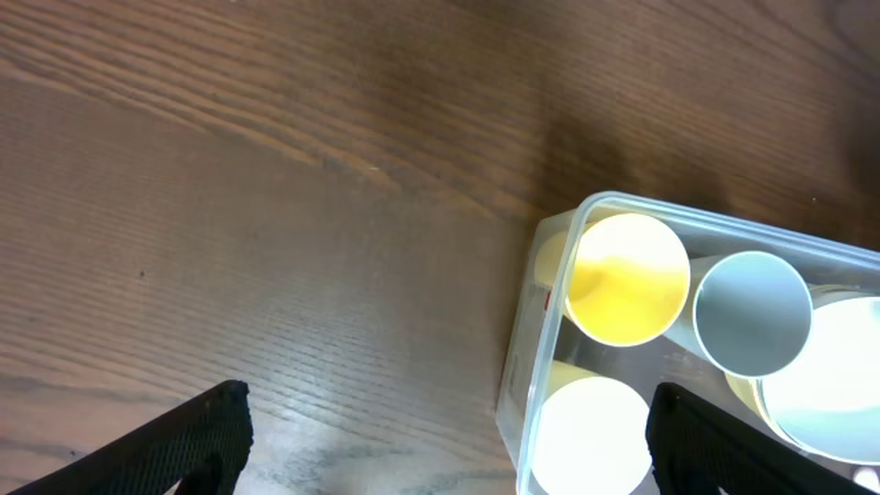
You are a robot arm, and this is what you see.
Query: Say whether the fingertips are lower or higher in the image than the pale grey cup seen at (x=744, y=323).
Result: lower
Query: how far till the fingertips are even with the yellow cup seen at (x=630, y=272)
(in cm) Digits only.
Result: 19.4
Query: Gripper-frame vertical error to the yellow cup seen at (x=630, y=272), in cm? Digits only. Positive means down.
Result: +7.6
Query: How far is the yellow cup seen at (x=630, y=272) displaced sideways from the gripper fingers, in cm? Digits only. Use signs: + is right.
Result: +12.7
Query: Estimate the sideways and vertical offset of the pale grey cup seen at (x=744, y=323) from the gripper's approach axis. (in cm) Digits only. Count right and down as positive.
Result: [+20.1, +10.3]
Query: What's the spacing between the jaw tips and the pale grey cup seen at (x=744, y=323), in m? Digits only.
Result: 0.284
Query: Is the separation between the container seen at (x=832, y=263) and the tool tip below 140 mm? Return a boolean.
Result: false
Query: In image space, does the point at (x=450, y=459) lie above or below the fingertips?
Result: below
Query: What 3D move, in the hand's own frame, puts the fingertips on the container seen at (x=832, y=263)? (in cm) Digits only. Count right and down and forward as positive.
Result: [+24.0, +5.6, +17.1]
